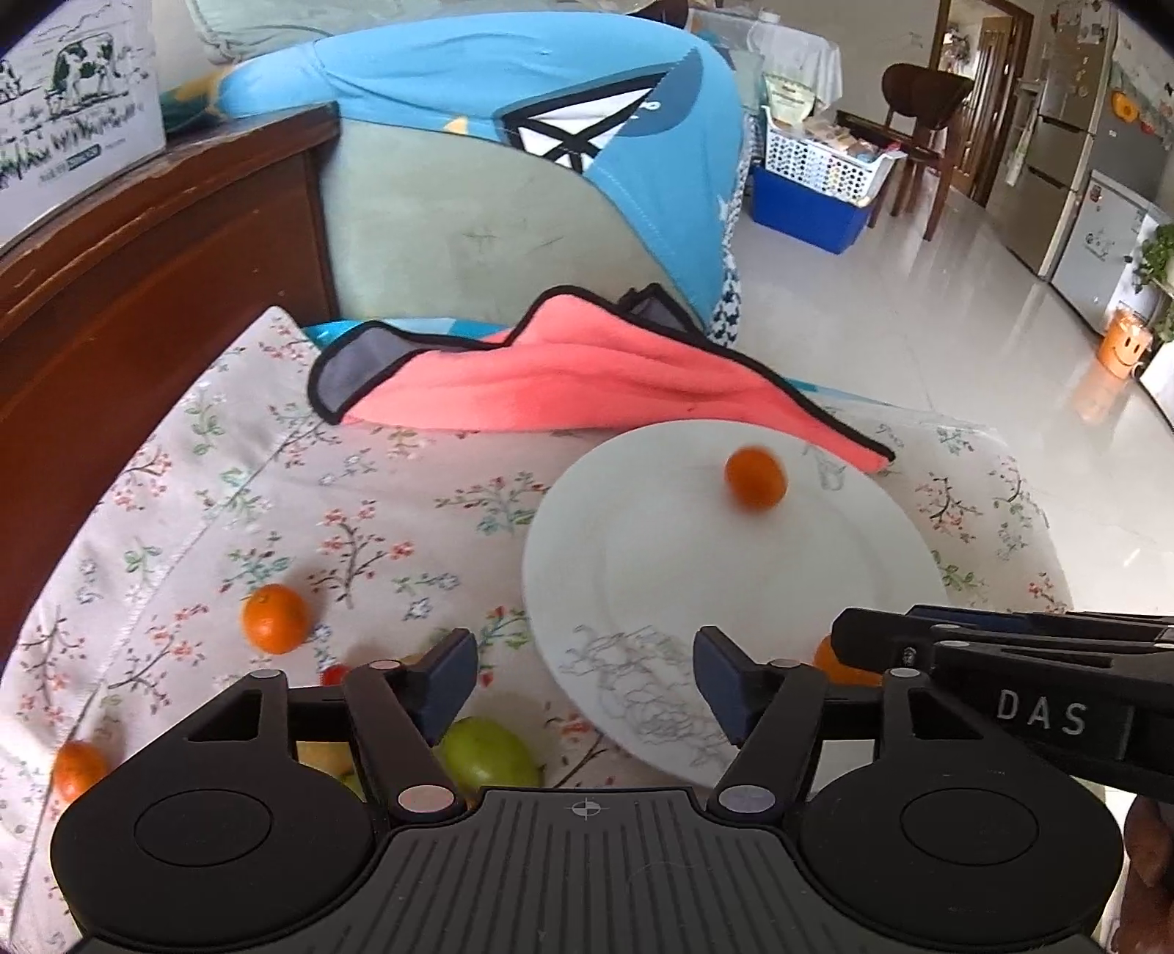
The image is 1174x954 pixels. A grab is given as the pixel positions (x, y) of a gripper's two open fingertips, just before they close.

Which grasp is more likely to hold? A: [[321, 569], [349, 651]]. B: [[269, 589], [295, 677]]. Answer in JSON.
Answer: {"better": "B", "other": "misses"}

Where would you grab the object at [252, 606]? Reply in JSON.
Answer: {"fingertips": [[222, 645], [349, 607]]}

